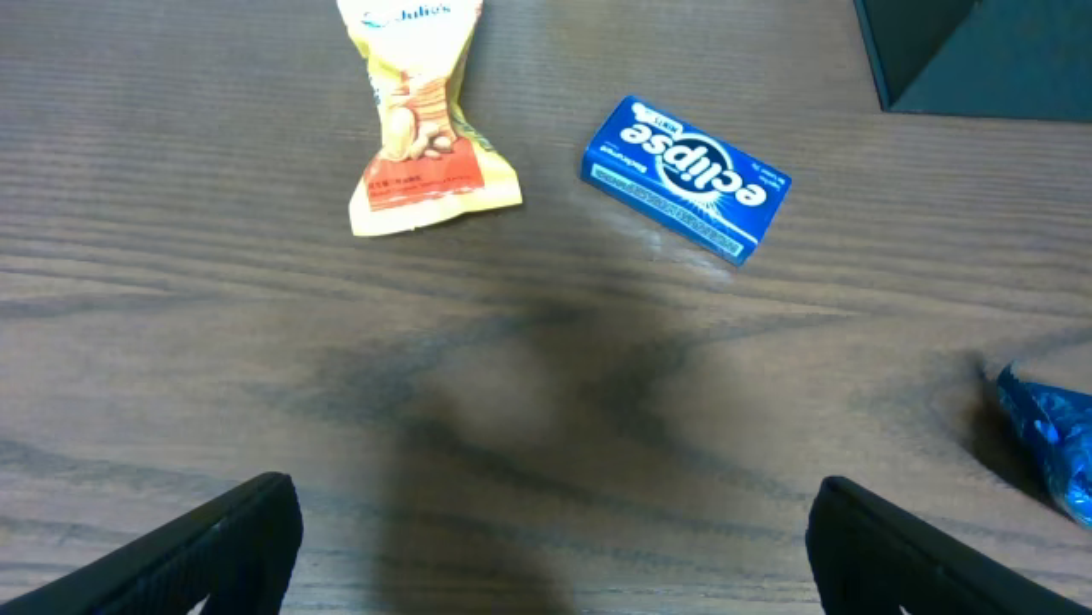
- Against the yellow-orange snack packet at <437, 176>, is the blue Eclipse gum box at <666, 168> positioned right or left in this shot?
= right
- Is the blue Eclipse gum box at <666, 168> too wide relative to a 0.7 inches gripper opening?
= Yes
